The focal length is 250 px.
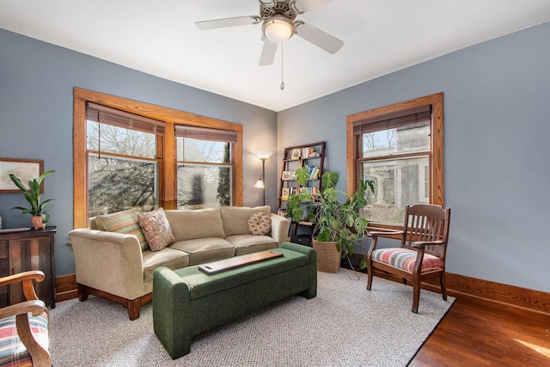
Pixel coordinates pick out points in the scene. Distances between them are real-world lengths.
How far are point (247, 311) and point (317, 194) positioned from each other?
2284mm

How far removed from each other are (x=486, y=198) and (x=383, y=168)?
1.25 metres

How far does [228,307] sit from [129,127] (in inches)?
108

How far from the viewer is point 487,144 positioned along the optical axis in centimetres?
270

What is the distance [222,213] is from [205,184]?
716 mm

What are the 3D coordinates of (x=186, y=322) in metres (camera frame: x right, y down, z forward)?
(-0.64, 1.02, 1.85)

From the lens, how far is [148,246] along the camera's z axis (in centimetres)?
293

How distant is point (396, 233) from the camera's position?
3.06m

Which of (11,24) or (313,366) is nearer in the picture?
(313,366)

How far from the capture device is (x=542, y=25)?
7.86 ft

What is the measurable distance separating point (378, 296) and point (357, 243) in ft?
3.51

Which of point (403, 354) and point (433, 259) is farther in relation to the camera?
point (433, 259)

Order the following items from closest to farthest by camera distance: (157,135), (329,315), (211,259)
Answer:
1. (329,315)
2. (211,259)
3. (157,135)

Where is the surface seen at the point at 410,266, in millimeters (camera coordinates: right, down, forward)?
(1350, 831, 2523)

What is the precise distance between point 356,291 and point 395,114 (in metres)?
2.35

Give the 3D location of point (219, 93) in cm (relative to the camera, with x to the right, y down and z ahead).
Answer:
(-93, -151, 423)

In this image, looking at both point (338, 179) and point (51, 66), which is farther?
point (338, 179)

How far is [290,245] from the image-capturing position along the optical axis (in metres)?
3.02

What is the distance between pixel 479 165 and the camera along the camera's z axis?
9.00 ft

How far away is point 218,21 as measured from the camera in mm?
1872

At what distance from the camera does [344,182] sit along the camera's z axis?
401 cm

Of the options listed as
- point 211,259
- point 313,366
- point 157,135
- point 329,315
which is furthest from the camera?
point 157,135

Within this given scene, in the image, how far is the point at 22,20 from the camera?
2371 mm
